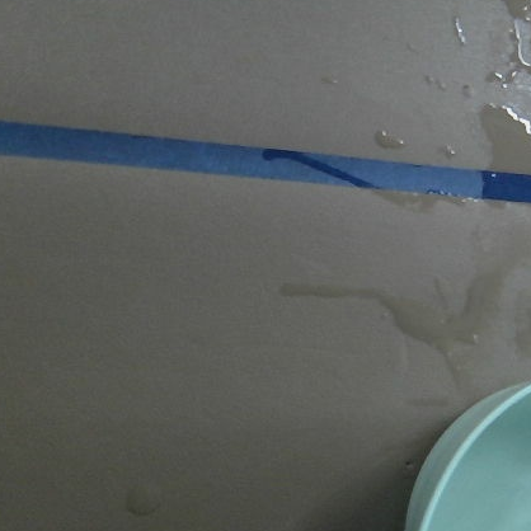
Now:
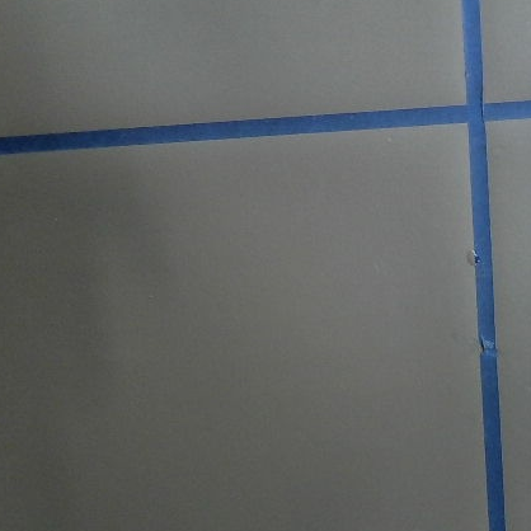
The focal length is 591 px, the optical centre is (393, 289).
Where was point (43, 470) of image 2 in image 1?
out of view
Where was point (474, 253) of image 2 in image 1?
out of view
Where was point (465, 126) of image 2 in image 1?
out of view
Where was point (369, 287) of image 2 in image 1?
out of view
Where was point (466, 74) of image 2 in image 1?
out of view
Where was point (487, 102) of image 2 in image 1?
out of view
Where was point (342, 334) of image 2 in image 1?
out of view
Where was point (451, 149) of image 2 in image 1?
out of view
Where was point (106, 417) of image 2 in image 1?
out of view
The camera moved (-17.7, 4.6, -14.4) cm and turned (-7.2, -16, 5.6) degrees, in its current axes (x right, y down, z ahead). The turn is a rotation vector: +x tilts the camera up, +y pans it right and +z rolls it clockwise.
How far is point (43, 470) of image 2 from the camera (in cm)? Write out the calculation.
Same point in image 1: out of view, so can't triangulate
Depth by eye: about 35.3 cm
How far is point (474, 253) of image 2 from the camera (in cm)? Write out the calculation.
Same point in image 1: out of view, so can't triangulate
Depth by eye: about 33.9 cm
